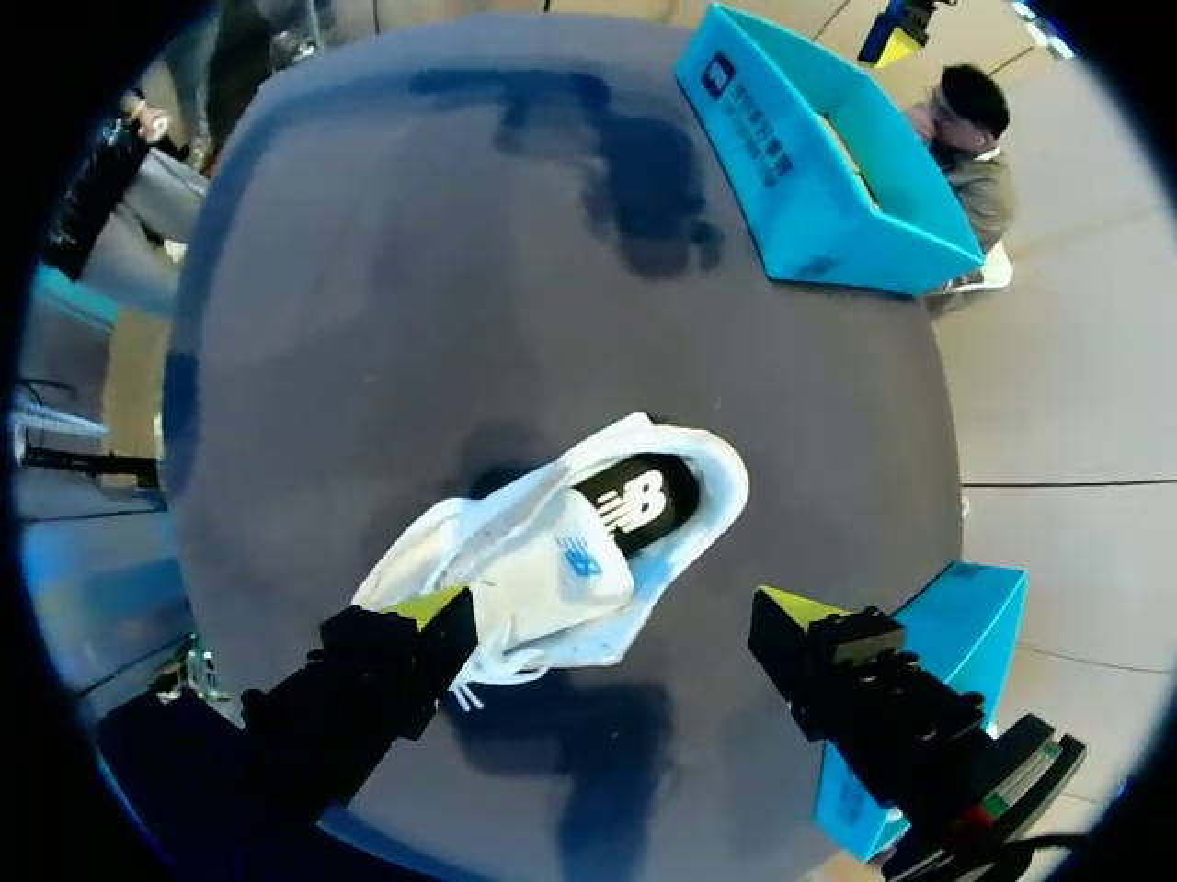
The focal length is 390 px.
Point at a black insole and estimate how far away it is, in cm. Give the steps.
Location: (644, 497)
Edges: (621, 462), (668, 532)
Size in the image = √((668 - 621)² + (532 - 462)²) = 84 px
Physical size ≈ 4.7 cm
Distance = focal length × physical size / size in the image = 390 × 4.7 / 84 = 21.8 cm
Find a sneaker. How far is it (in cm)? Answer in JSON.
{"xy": [571, 552], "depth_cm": 18.3}
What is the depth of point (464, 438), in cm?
26.2
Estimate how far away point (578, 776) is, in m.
0.263
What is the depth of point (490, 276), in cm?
27.2
